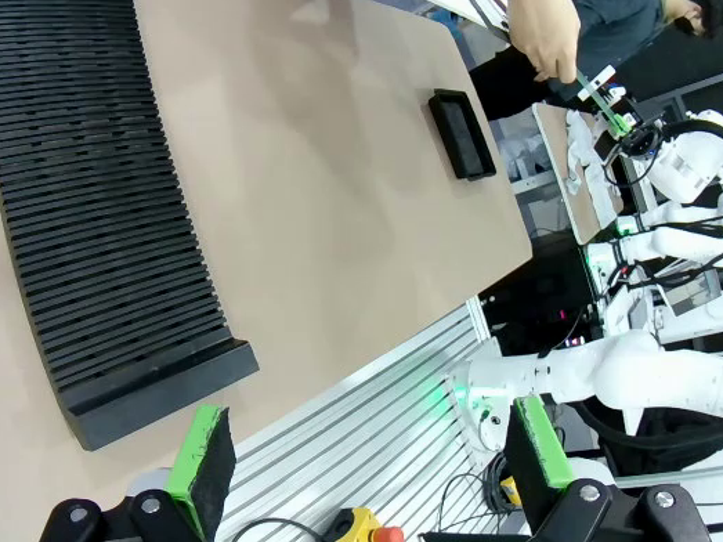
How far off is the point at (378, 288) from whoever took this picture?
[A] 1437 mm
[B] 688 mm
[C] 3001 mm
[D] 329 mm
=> [B] 688 mm
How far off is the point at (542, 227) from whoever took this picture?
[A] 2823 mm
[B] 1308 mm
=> [A] 2823 mm
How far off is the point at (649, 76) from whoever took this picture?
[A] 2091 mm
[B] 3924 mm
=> [B] 3924 mm
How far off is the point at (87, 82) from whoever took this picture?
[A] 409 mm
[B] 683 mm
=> [A] 409 mm
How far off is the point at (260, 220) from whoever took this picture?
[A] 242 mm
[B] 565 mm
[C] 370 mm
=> [B] 565 mm
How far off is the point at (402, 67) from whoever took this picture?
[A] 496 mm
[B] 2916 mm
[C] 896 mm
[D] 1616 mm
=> [C] 896 mm
